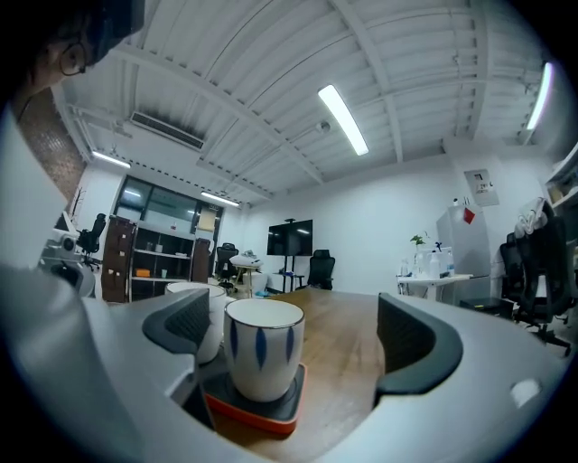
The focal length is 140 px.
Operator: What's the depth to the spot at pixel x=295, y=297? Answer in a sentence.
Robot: The spot at pixel x=295, y=297 appears at a camera distance of 0.59 m.
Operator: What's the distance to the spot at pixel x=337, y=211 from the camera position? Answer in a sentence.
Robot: The photo places the spot at pixel x=337, y=211 at a depth of 2.80 m.
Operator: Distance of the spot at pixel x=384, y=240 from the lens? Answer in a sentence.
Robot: Along the camera's viewing axis, the spot at pixel x=384, y=240 is 2.09 m out.
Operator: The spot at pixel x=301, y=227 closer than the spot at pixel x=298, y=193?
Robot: yes
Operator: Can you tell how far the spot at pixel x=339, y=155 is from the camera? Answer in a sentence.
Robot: The camera sees the spot at pixel x=339, y=155 at a depth of 2.51 m.
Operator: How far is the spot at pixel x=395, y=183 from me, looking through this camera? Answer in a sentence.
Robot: From the lens, the spot at pixel x=395, y=183 is about 2.16 m away.
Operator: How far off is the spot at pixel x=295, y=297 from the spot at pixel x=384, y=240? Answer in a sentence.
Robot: distance from the spot at pixel x=384, y=240 to the spot at pixel x=295, y=297 is roughly 2.18 m
